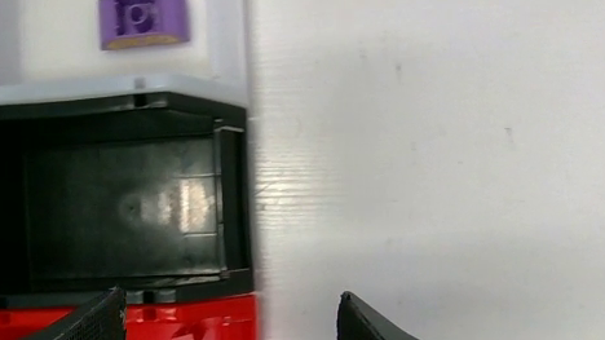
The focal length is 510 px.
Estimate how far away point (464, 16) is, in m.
0.342
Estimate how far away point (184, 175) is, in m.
0.361
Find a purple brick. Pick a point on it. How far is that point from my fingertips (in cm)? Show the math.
Where the fingertips would meet: at (228, 300), depth: about 14.9 cm
Purple brick: at (142, 17), depth: about 34.1 cm
Forward = object depth - fingertip depth = 34.1 - 14.9 = 19.2 cm
Right of the fingertips: about -6.6 cm
Down from the fingertips: about -16.8 cm
Straight-line distance = sqrt(forward^2 + right^2 + down^2) = sqrt(19.2^2 + (-6.6)^2 + (-16.8)^2) = 26.4 cm
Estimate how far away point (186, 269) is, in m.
0.362
